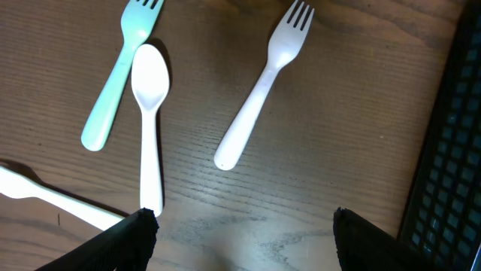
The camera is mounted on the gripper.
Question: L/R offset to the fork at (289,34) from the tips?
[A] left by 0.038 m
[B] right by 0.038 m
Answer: B

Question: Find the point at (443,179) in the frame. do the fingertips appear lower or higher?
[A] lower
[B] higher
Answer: A

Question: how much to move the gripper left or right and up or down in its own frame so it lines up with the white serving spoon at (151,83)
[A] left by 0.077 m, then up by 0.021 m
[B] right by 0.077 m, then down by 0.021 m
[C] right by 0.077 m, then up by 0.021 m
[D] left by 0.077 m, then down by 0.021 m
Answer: A

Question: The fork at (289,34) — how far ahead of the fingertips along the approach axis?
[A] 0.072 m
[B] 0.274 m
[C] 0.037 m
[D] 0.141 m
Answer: D

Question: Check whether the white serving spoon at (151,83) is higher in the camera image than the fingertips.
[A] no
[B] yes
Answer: B

